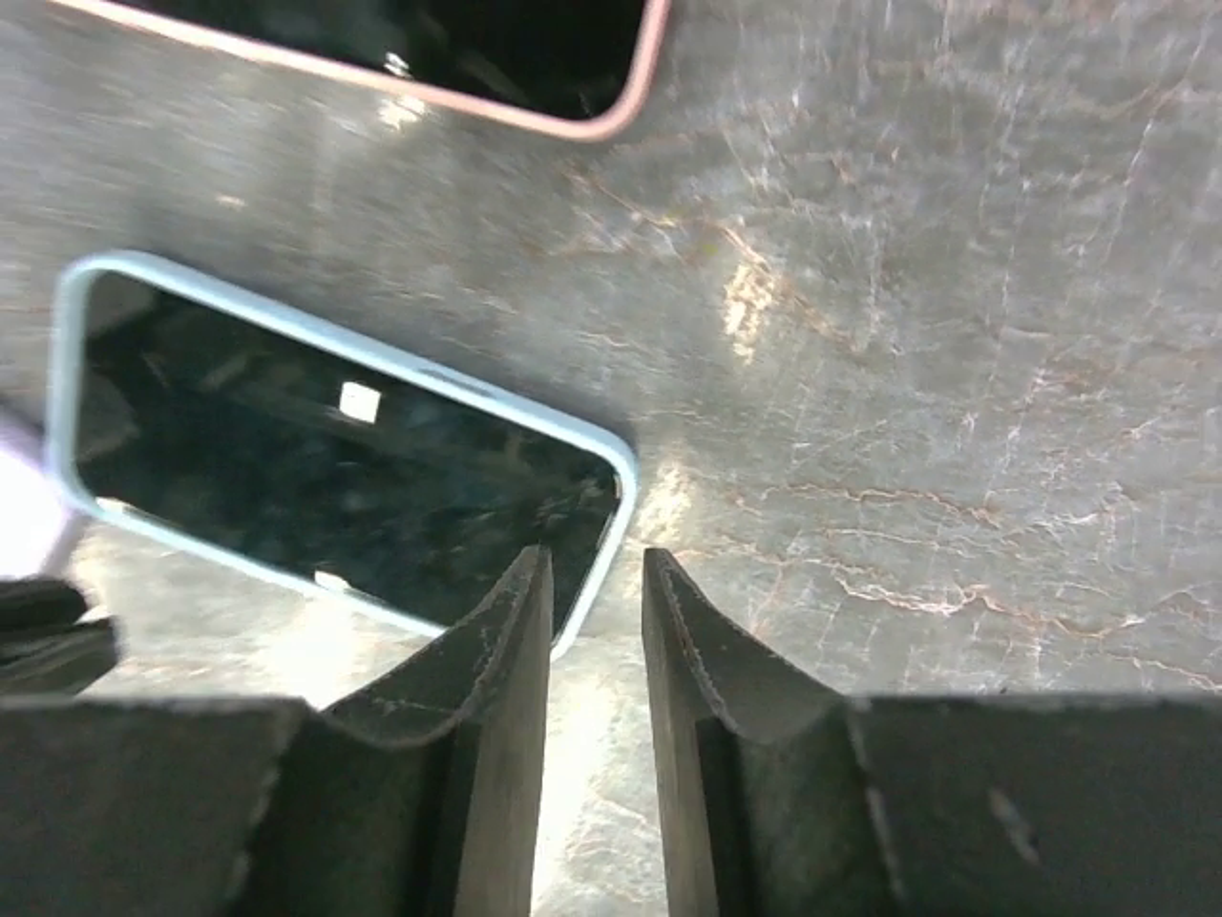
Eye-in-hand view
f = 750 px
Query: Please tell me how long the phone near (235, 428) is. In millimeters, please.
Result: In real life, the phone near (235, 428) is about 153 mm long.
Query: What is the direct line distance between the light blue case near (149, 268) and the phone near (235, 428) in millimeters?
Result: The straight-line distance between the light blue case near (149, 268) and the phone near (235, 428) is 43 mm.
